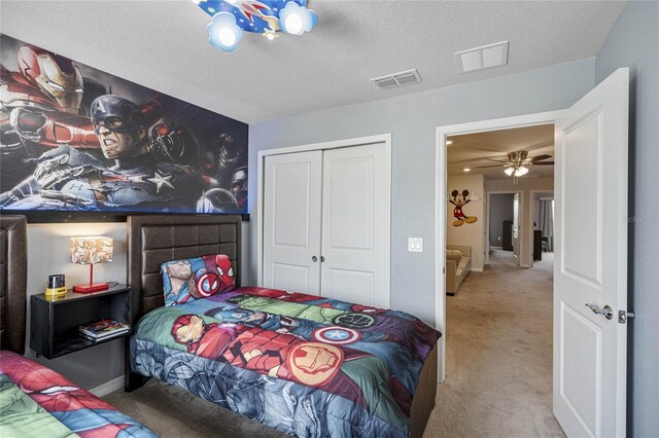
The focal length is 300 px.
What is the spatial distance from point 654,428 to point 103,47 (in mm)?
3700

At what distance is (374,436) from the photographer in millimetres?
1349

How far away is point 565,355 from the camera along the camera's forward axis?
6.52ft

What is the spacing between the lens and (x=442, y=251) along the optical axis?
8.68 ft

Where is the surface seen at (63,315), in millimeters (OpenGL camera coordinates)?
(-1873, -678, -2113)

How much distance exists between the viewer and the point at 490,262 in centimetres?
911

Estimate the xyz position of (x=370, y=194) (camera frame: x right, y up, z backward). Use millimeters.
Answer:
(408, 243, -3016)

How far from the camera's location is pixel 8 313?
6.06 feet

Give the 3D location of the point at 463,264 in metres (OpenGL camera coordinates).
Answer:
(2.90, -0.99, -6.48)

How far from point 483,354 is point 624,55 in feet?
9.04

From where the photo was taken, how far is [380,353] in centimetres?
164

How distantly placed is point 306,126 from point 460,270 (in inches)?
176

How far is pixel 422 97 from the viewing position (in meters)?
2.72

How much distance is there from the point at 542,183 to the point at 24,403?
10034mm

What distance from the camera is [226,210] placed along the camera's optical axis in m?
3.49

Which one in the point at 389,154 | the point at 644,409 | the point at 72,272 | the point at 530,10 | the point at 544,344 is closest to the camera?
the point at 644,409

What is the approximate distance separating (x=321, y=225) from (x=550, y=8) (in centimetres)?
243

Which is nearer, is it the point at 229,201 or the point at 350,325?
the point at 350,325

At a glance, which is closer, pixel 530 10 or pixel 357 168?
pixel 530 10

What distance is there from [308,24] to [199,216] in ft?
7.07

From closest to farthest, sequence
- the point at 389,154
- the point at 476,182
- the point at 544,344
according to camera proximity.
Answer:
the point at 389,154
the point at 544,344
the point at 476,182

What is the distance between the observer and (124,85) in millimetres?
2506

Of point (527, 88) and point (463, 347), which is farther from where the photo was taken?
point (463, 347)
